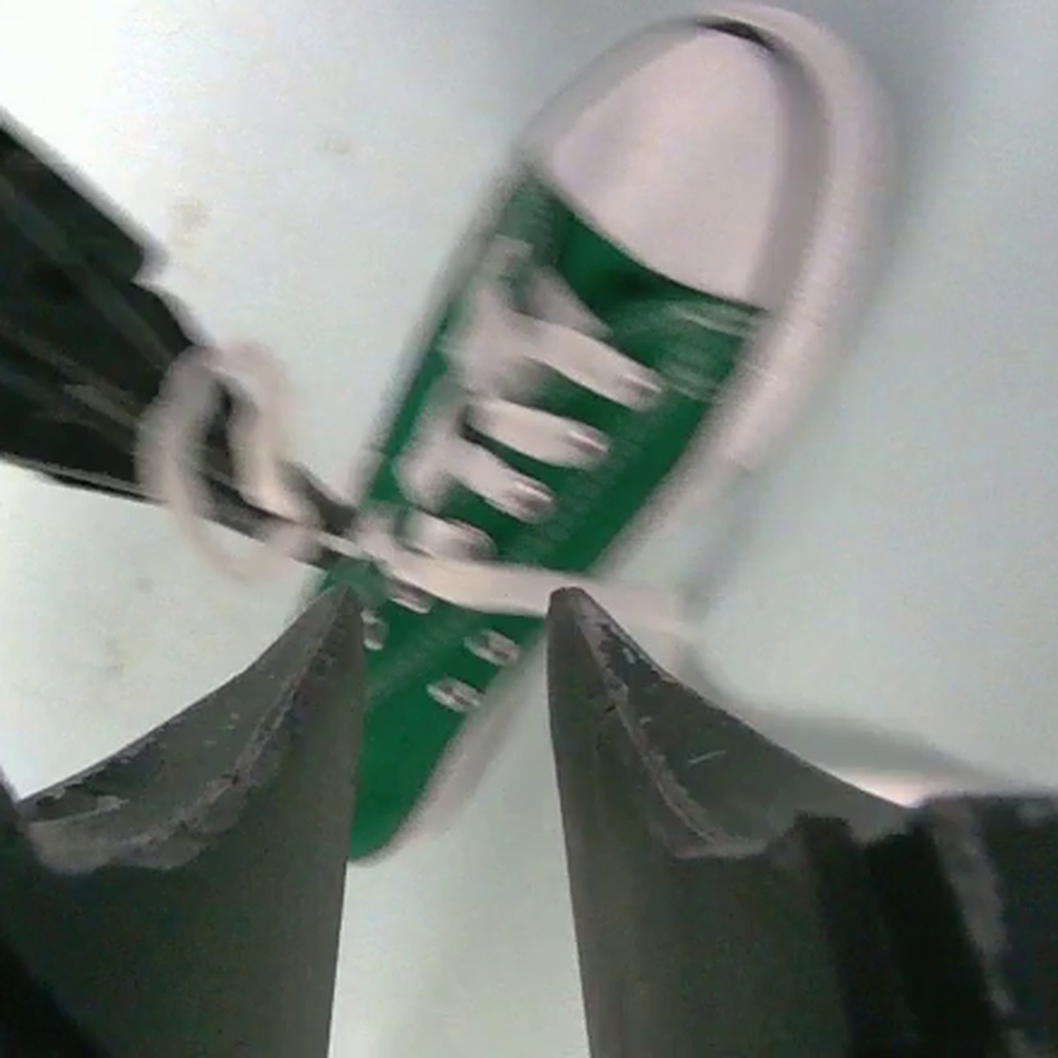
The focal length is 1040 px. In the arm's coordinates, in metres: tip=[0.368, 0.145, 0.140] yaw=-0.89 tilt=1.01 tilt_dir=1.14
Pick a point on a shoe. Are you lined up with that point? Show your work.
Shoe: pixel (648, 301)
Going straight down, the gripper lands at: (766, 539)
Offset right in the picture ≈ -0.009 m
Offset up in the picture ≈ 0.055 m
Picture right, in the arm's axes = (cos(yaw), sin(yaw)) = (cos(-0.89), sin(-0.89)) = (0.629, -0.777)
Picture up, in the arm's axes = (-sin(yaw), cos(yaw)) = (0.777, 0.629)
Move = offset right · picture right + offset up · picture up = -0.009 · (0.629, -0.777) + 0.055 · (0.777, 0.629) = (0.037, 0.042) m
Target = tip + move = (0.368, 0.145) + (0.037, 0.042) = (0.405, 0.187) m
Length of the move = √(0.037² + 0.042²) = 0.056 m
Lined up (within 0.02 m)? 0.056 ≥ 0.02, so no
